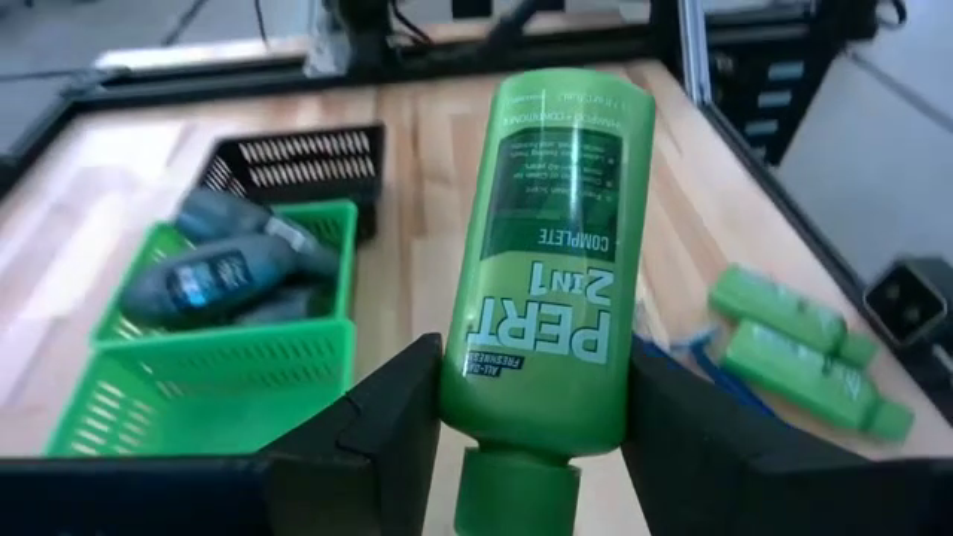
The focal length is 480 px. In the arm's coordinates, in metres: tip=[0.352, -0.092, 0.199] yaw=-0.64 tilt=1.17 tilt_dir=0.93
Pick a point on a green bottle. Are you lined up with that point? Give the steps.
Green bottle: at (551, 255)
Going straight down, the gripper lands at: (525, 357)
Gap right in the picture ≈ 0.004 m
Gap up in the picture ≈ 0.002 m
Picture right, in the arm's axes = (cos(yaw), sin(yaw)) = (cos(-0.64), sin(-0.64)) = (0.802, -0.597)
Picture up, in the arm's axes = (-sin(yaw), cos(yaw)) = (0.597, 0.802)
Move = gap right × picture right + gap up × picture up = 0.004 × (0.802, -0.597) + 0.002 × (0.597, 0.802) = (0.004, -0.001) m
Goal = tip + move = (0.352, -0.092) + (0.004, -0.001) = (0.356, -0.093) m
Distance to move = √(0.004² + (-0.001)²) = 0.004 m
Lined up (within 0.02 m)? 0.004 < 0.02, so yes
